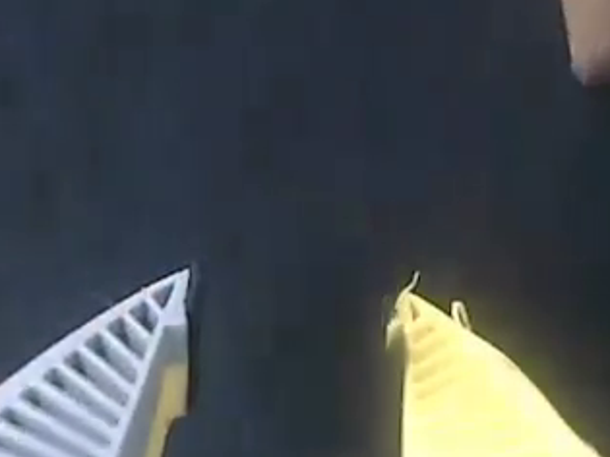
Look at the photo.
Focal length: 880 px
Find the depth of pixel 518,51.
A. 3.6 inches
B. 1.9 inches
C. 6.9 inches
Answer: C
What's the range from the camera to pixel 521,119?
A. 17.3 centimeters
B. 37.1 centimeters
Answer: A
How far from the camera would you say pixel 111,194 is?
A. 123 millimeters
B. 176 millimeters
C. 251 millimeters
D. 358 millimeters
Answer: B
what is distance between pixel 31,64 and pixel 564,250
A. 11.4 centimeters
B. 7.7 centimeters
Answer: A
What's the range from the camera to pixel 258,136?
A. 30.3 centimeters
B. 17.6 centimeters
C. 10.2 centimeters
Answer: B
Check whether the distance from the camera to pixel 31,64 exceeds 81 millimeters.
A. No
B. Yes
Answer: B
